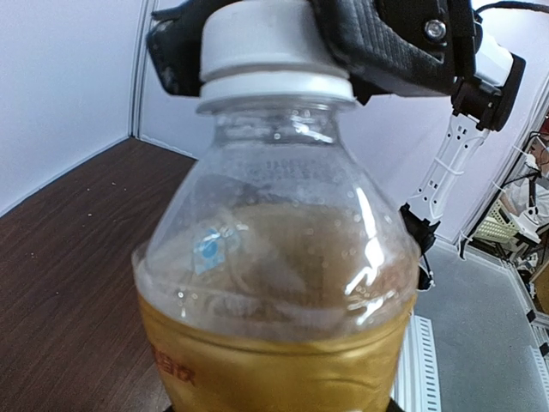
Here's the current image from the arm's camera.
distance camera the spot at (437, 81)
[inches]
About 2.8 inches.
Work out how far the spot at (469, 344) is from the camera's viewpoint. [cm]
Its depth is about 44.6 centimetres.
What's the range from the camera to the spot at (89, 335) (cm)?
About 29.4 centimetres.
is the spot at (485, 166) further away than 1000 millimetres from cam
no
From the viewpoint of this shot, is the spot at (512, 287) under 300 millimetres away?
no
